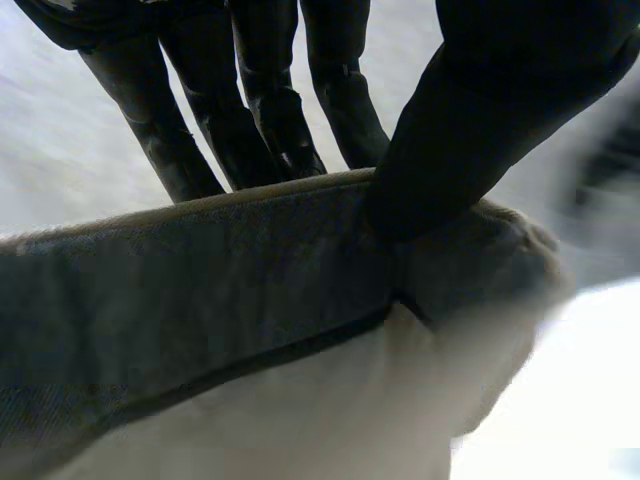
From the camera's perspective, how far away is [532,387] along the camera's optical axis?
587 mm

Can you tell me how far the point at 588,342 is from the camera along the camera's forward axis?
59.4 centimetres

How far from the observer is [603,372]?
0.514m

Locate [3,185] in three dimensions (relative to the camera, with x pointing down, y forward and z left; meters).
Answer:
(-0.096, 0.647, 0.528)

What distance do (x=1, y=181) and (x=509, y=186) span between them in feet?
3.369

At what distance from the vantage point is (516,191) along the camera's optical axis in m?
0.944

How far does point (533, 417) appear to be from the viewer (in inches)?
20.75

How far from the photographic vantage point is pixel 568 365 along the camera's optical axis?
1.895ft

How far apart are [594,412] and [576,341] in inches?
6.99

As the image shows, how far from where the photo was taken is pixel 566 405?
1.663ft

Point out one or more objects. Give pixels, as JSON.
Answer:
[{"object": "tan shorts", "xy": [201, 271]}]

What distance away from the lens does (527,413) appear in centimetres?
54.2

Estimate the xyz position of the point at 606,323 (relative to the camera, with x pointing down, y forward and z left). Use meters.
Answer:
(0.125, 0.608, -0.446)
